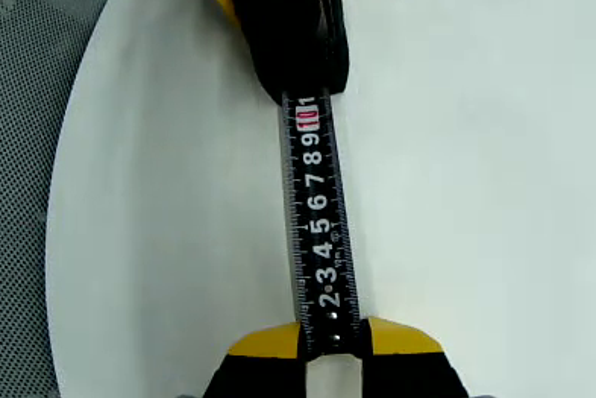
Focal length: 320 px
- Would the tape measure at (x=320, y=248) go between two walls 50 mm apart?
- Yes.
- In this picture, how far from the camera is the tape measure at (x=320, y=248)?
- Estimated at 0.120 m.
